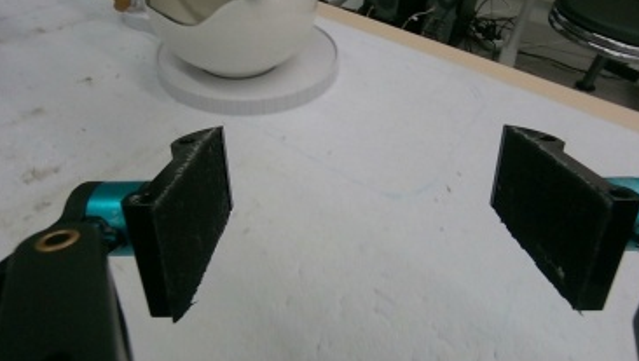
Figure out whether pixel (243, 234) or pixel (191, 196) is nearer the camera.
pixel (191, 196)

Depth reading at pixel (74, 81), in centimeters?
around 33.0 cm

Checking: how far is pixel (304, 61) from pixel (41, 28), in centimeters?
around 28.2 cm

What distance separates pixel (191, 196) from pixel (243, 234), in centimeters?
around 14.3 cm

